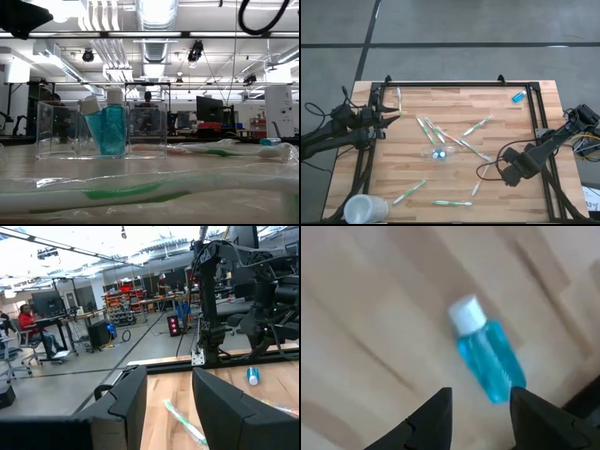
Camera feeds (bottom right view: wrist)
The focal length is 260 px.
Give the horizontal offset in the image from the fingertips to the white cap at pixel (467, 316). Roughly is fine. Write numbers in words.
left by six millimetres
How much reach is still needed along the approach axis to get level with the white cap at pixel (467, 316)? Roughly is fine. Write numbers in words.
eighty-one millimetres
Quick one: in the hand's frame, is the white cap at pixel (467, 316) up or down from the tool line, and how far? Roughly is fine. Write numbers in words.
up by twenty millimetres
